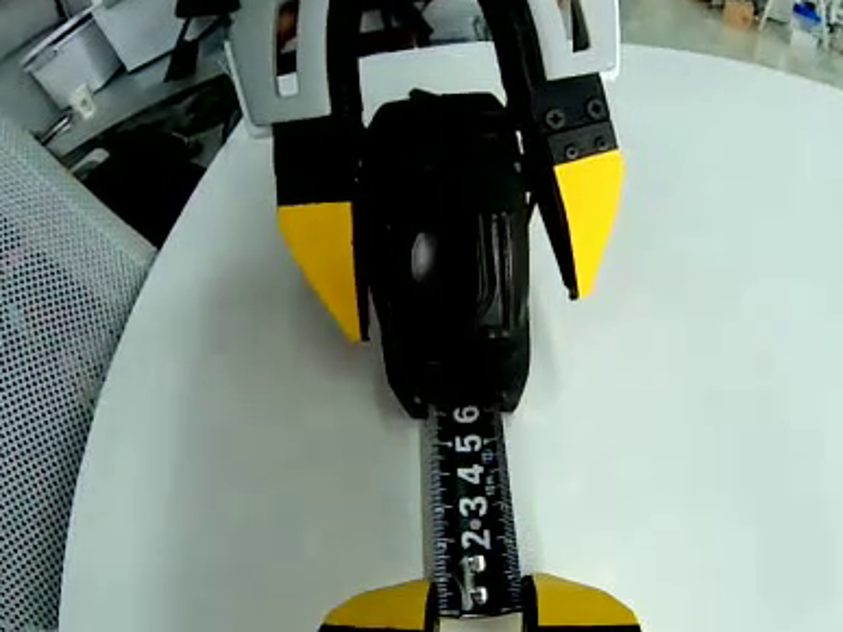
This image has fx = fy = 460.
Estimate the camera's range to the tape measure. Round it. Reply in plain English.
13cm.

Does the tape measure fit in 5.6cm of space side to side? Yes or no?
yes

